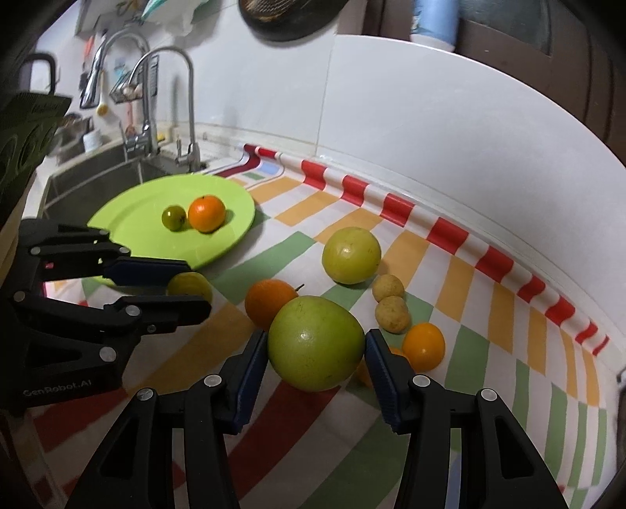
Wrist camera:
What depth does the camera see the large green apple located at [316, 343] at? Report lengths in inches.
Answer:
It's about 3.9 inches away.
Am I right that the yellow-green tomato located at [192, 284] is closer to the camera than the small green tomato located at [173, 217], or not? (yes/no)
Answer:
yes
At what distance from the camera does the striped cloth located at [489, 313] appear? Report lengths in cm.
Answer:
The depth is 20.8 centimetres.
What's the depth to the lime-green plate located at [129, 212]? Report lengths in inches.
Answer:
9.4 inches from the camera.
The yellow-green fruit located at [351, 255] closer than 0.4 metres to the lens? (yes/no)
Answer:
yes
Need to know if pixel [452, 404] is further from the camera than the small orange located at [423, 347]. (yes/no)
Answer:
no
